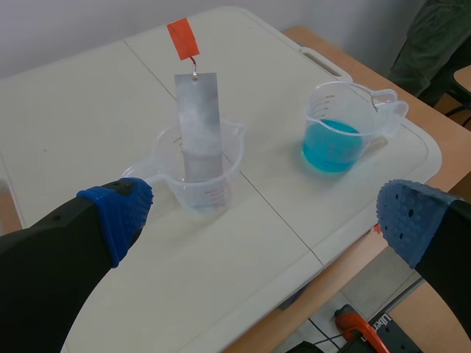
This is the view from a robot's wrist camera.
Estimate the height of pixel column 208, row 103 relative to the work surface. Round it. 11 cm
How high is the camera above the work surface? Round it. 31 cm
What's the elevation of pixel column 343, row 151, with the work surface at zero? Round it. 5 cm
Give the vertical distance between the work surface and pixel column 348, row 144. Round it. 6 cm
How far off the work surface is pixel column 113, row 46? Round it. 0 cm
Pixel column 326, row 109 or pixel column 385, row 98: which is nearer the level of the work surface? pixel column 326, row 109
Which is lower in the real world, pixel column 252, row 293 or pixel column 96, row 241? pixel column 252, row 293
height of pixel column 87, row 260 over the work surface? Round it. 23 cm
